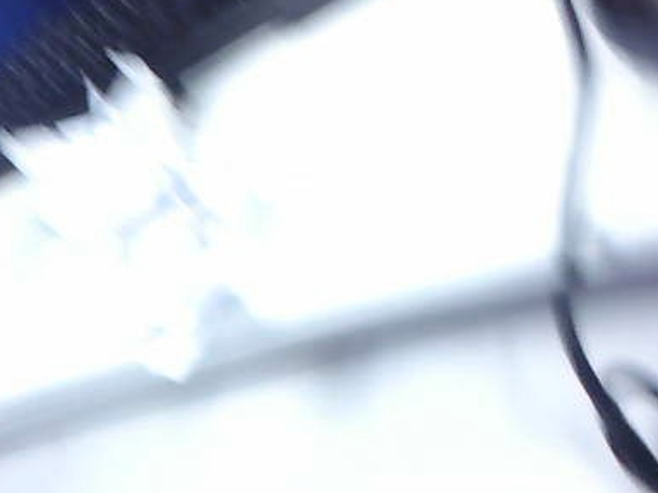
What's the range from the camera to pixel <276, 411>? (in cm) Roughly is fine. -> 29 cm
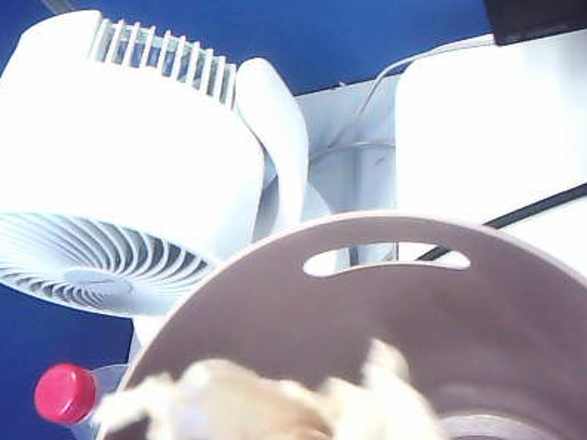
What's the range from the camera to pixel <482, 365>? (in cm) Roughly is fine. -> 32 cm
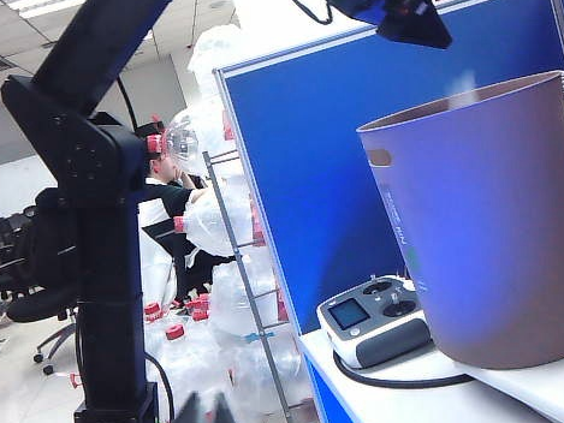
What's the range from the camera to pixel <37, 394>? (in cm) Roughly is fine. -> 289 cm
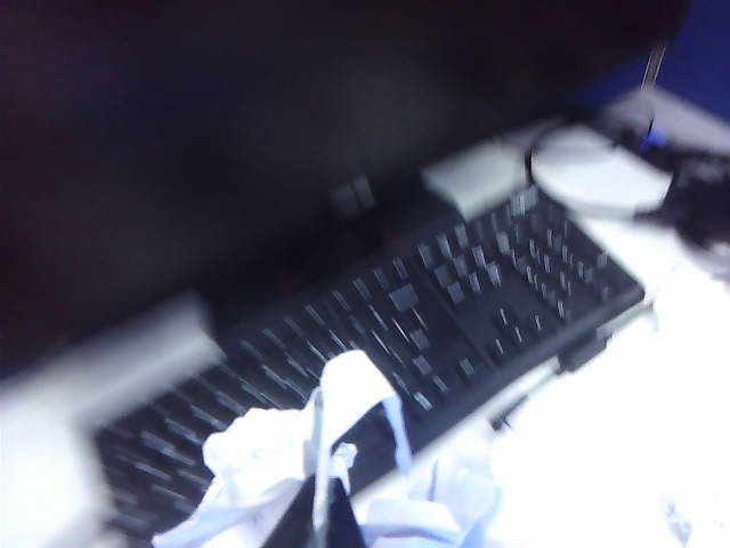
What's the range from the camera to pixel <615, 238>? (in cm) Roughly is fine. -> 47 cm
